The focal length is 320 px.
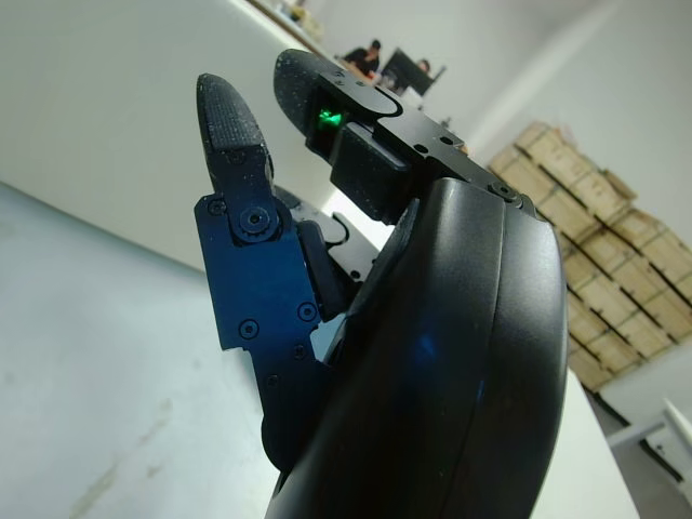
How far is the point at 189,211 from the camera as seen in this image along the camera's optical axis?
0.206 m

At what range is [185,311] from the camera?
0.663 ft

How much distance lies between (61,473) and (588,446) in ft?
1.898

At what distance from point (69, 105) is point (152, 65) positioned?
4.9cm

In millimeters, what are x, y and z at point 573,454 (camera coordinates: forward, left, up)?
(390, -293, -246)

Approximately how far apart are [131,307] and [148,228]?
0.054m

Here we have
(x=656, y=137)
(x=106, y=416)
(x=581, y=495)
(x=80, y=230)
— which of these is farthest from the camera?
(x=656, y=137)

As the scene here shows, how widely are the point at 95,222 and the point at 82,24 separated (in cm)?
10.9

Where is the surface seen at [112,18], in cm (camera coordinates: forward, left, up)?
(14.5, 10.1, 10.7)

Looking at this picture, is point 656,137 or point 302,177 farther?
point 656,137

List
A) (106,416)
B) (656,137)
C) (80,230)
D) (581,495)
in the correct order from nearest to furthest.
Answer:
(106,416) < (80,230) < (581,495) < (656,137)

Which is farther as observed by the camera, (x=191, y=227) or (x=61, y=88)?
(x=191, y=227)

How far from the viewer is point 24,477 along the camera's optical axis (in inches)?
4.55

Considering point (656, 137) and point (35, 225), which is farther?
point (656, 137)

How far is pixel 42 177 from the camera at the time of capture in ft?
0.603

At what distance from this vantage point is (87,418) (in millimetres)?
140

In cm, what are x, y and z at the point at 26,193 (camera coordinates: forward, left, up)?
(19.0, 18.3, 3.6)

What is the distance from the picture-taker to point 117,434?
0.143m

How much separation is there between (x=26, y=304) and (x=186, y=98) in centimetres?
12.8

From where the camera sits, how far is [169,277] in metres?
0.211

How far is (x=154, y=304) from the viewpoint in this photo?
0.631 feet

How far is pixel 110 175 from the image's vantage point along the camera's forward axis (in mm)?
188

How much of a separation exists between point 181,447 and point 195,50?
19.1cm
